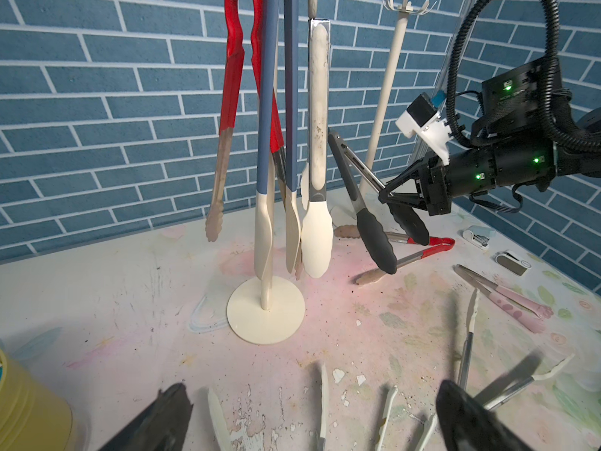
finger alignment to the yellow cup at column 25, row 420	25.7 cm to the left; 14.6 cm down.
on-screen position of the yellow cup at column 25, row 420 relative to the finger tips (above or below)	Below.
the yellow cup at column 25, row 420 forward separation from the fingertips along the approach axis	7.1 cm.
